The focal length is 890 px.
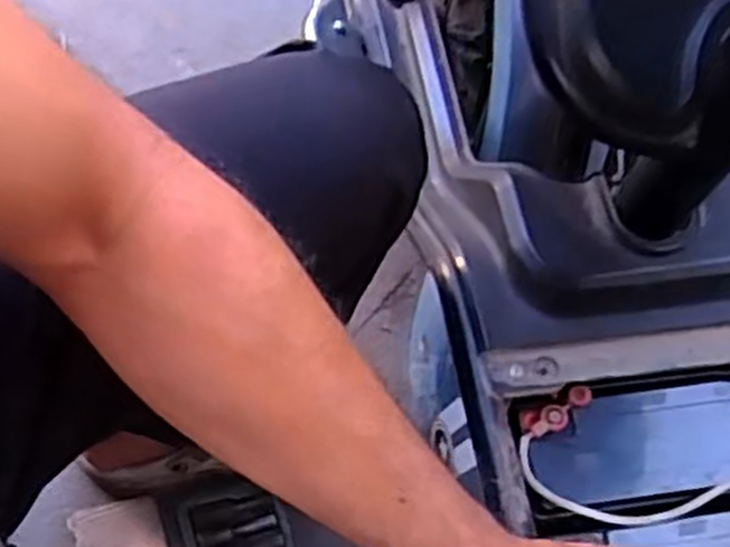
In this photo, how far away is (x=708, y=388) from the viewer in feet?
2.041

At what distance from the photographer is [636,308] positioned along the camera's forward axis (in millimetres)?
607

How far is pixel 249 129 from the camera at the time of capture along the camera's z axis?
18.28 inches

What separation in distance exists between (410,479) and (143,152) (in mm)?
184

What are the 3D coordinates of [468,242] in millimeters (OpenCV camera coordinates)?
(70, -20, 646)

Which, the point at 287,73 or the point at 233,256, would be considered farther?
the point at 287,73

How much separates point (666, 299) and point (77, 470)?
560 millimetres

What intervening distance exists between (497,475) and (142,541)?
0.434 metres

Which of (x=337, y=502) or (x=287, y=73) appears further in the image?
(x=287, y=73)

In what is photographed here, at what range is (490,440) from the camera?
1.876 feet

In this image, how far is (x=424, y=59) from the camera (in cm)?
75.0

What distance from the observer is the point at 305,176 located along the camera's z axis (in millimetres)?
453

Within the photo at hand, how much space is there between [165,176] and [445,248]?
0.342 metres

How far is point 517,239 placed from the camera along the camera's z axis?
2.017 ft

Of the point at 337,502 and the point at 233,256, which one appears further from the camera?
the point at 337,502

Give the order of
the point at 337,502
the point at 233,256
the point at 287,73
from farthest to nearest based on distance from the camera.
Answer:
the point at 287,73 → the point at 337,502 → the point at 233,256

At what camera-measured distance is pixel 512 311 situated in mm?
604

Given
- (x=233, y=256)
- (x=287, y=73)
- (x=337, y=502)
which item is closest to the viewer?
(x=233, y=256)

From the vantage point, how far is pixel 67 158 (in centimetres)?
31.1

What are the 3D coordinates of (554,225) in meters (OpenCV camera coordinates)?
(0.123, -0.030, 0.619)

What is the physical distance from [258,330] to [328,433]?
0.181 ft

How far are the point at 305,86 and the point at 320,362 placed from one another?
0.164m

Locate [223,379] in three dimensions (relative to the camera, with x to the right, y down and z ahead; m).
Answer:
(-0.060, 0.045, 0.368)
